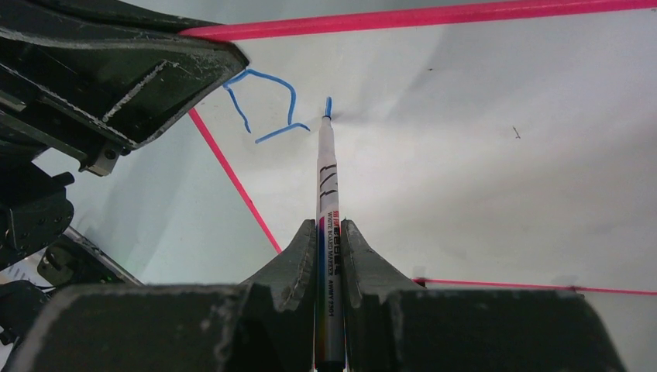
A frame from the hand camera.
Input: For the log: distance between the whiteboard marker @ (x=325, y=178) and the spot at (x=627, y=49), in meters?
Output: 0.141
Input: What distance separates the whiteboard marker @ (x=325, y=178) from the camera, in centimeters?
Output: 16.2
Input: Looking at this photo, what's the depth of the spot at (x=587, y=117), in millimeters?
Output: 171
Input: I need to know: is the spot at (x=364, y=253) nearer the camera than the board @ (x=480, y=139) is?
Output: yep
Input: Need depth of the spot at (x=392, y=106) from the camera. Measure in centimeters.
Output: 18.0
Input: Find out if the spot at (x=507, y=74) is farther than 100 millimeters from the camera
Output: yep
